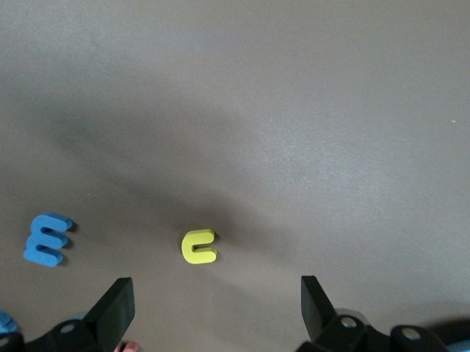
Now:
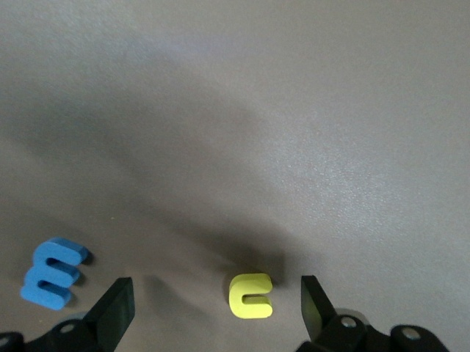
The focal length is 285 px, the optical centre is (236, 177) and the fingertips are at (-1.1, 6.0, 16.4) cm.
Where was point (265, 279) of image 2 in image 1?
[209, 232]
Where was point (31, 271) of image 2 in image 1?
[30, 238]
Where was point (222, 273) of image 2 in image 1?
[177, 230]
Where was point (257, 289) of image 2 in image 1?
[203, 240]
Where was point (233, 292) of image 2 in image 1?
[185, 243]
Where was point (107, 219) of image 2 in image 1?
[85, 195]
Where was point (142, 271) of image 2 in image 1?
[116, 234]
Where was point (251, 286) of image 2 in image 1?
[198, 238]
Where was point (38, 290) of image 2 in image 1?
[37, 252]
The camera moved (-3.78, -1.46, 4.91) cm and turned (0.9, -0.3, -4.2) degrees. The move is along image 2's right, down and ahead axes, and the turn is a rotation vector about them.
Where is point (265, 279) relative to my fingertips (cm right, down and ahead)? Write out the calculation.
Same point in image 1: (209, 232)
Lens distortion: small
Corrected for the turn = (209, 232) rotated by (-0.9, 0.3, 4.2) degrees = (206, 235)
Parallax in x = 206 − 265 = -59 px
Pixels from centre = 206 − 236 = -30 px
Depth = (focal length × move right − pixels from centre × move ahead) ÷ parallax = (285 × (-3.78) − (-30) × 4.91) ÷ (-59) = (-1077.3 − (-147.3)) ÷ (-59) = -930 ÷ (-59) = 15.8 cm
Right of the camera = (x − centre x) × depth ÷ focal length = (265 − 236) × 15.8 ÷ 285 = 1.6 cm
Down from the camera = (y − centre y) × depth ÷ focal length = (279 − 177) × 15.8 ÷ 285 = 5.7 cm
From the fingertips = (right, down, depth) − fingertips = (1.6, 5.7, 15.8) − (-1.1, 6.0, 16.4) = (2.7, -0.3, -0.6) cm
Between the fingers? maybe
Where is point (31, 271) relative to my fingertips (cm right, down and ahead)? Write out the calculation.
Same point in image 1: (30, 238)
Lens distortion: small
Corrected for the turn = (30, 238) rotated by (-0.9, 0.3, 4.2) degrees = (28, 227)
Parallax in y = 227 − 271 = -44 px
Pixels from centre = 227 − 177 = 50 px
Depth = (focal length × move down − pixels from centre × move ahead) ÷ parallax = (285 × (-1.46) − 50 × 4.91) ÷ (-44) = (-416.1 − 245.5) ÷ (-44) = -661.6 ÷ (-44) = 15.0 cm
Right of the camera ≈ -10.9 cm
Down from the camera ≈ 5.1 cm
From the fingertips = (right, down, depth) − fingertips = (-10.9, 5.1, 15.0) − (-1.1, 6.0, 16.4) = (-9.8, -0.9, -1.4) cm
Between the fingers? no
